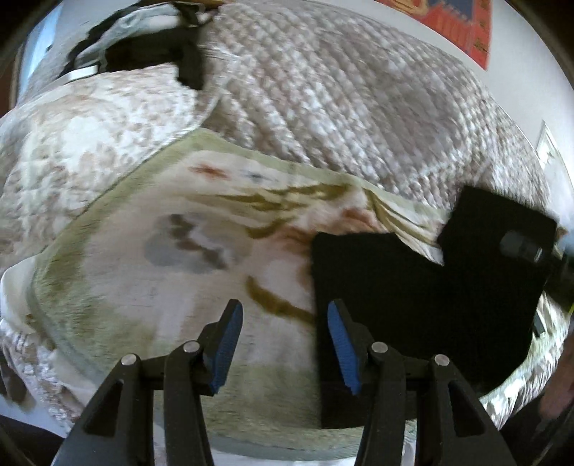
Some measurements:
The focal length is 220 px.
What's the distance to point column 236, row 388 from the camera position? [metres]
0.117
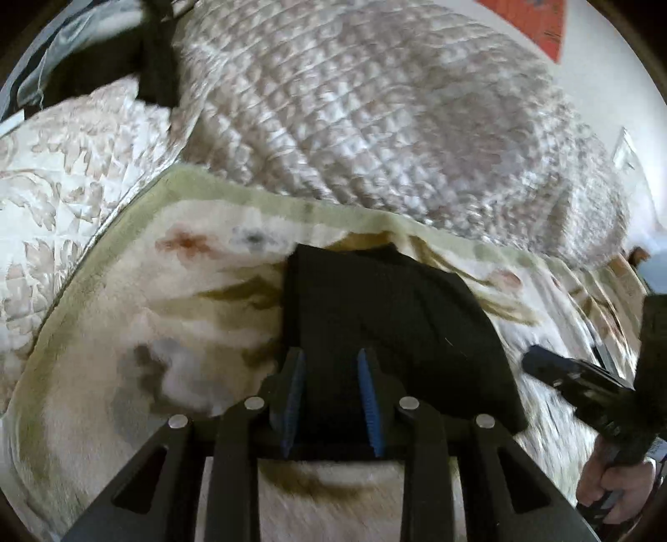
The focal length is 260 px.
What's the distance to point column 237, row 280 from the camera position? [metres]
0.230
